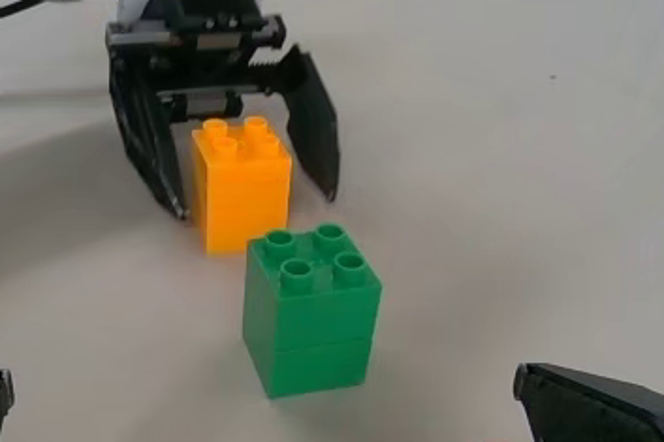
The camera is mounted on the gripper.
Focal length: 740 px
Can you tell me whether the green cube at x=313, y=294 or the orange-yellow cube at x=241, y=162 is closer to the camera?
the green cube

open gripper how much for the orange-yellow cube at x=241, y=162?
about 3.4cm

